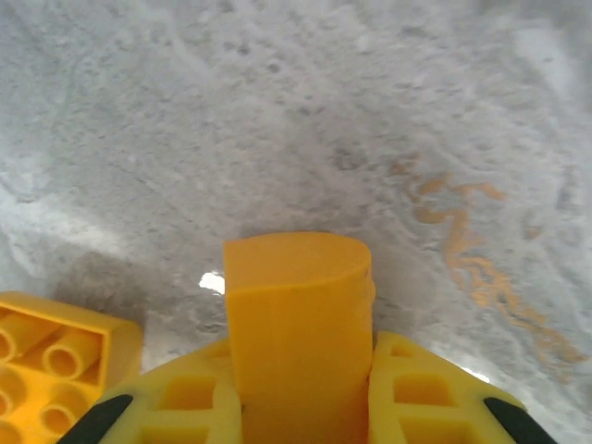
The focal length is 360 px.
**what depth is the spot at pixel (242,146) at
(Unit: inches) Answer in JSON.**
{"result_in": 4}

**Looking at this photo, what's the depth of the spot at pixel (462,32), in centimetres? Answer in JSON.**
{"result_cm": 8}

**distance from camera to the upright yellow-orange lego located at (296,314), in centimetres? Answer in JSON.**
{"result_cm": 6}

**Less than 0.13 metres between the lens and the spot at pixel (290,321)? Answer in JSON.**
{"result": true}

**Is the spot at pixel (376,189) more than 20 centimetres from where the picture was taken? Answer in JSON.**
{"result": false}

